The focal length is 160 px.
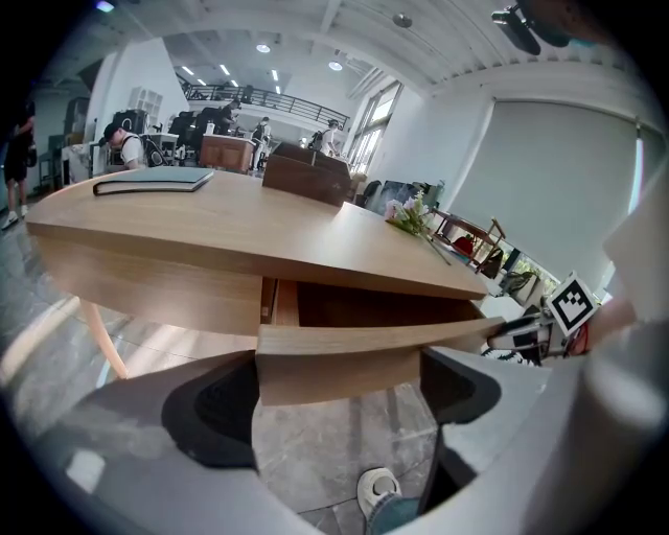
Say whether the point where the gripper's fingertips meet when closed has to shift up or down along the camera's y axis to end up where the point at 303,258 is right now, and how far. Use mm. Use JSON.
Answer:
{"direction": "up", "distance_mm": 61}

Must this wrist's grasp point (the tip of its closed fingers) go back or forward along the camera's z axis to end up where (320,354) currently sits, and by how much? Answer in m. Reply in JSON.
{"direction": "back", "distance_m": 0.028}

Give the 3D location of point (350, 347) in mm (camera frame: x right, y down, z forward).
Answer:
(6, 47, 90)

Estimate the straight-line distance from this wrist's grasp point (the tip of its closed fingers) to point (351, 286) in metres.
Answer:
0.042

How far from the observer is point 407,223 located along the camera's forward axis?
17.08 inches

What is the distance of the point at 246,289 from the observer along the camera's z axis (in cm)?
12.8

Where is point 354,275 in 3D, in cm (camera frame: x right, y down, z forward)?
(1.0, 0.3, 10.8)

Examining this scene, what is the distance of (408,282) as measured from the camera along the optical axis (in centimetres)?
12.8

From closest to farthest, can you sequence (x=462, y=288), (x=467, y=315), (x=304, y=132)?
1. (x=462, y=288)
2. (x=467, y=315)
3. (x=304, y=132)

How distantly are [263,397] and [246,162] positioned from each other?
2.457 metres

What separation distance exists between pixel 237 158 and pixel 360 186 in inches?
98.96

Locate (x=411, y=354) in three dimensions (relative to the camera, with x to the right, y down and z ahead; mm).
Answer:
(54, 64, 105)

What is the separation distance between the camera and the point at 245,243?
0.086 meters

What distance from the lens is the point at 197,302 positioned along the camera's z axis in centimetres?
11.8

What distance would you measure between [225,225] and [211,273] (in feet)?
0.147

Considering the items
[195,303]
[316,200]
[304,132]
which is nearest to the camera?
[195,303]

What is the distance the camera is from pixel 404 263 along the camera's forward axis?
0.159 m

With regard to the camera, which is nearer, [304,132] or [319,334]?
[319,334]

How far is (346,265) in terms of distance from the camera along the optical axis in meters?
0.108

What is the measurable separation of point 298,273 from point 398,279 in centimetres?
7.8

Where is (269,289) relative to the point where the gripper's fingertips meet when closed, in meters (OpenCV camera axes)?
(-0.078, -0.034, 0.037)

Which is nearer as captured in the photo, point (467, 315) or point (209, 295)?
point (209, 295)

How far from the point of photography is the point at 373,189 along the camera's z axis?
2.570m

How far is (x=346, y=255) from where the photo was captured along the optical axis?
0.123 meters

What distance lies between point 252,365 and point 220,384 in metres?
0.028

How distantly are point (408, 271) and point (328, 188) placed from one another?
0.281 metres

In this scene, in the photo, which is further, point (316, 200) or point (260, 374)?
point (316, 200)
